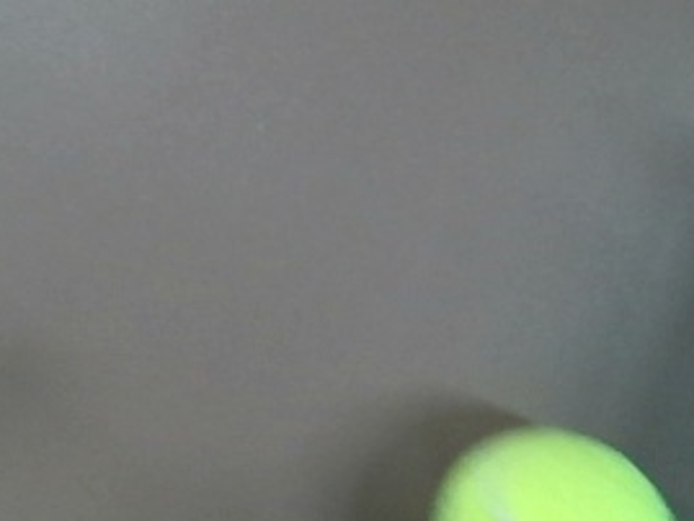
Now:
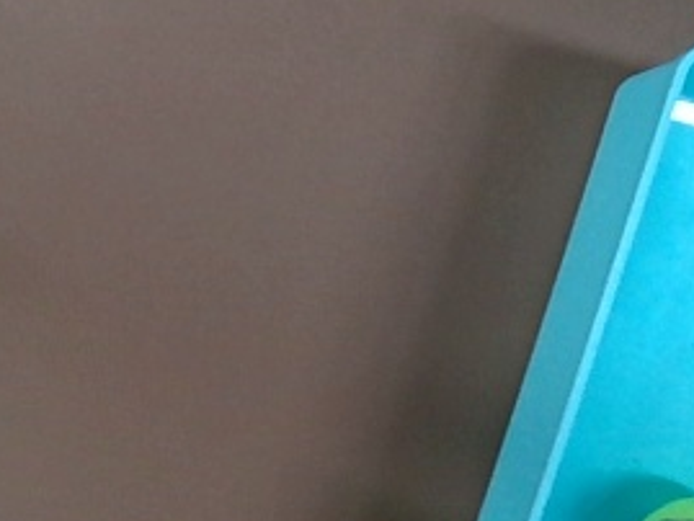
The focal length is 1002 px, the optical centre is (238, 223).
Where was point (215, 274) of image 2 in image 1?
[287, 479]
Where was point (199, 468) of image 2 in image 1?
out of view
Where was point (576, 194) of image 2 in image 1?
out of view
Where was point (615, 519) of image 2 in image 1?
out of view
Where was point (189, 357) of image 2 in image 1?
out of view
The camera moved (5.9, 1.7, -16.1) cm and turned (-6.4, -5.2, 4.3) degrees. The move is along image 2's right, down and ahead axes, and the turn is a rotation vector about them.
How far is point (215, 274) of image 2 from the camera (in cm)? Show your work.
Same point in image 1: (287, 479)
Lens distortion: small
With the camera's turn undone = (287, 479) rotated by (6.4, 5.2, -4.3) degrees = (392, 357)
Shift in x = 392 - 215 = 177 px
Pixels from centre = 392 - 238 = 154 px
Depth = (focal length · move right - pixels from centre · move ahead) / shift = (1002 · 5.9 - 154 · (-16.1)) / 177 = (5911.8 - (-2479.4)) / 177 = 8391.2 / 177 = 47.4 cm
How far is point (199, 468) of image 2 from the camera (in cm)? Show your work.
Same point in image 1: out of view, so can't triangulate
Estimated depth ≈ 48.5 cm
